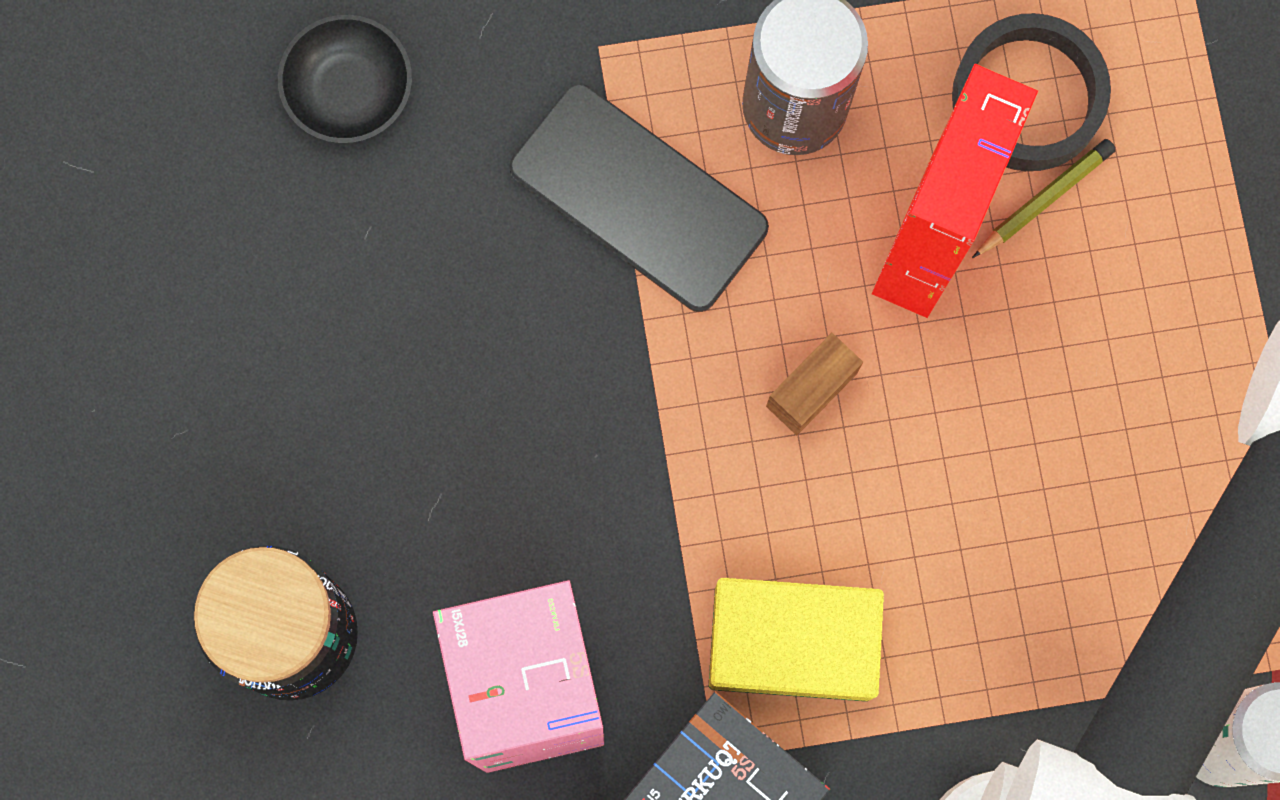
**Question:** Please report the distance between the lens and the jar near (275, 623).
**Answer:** 1.28 m

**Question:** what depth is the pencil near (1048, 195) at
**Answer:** 1.45 m

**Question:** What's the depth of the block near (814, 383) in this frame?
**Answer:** 1.40 m

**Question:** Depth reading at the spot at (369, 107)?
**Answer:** 1.46 m

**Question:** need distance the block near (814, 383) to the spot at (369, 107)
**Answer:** 0.33 m

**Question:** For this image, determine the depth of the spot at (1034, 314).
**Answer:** 1.44 m

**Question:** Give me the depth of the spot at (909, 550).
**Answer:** 1.42 m

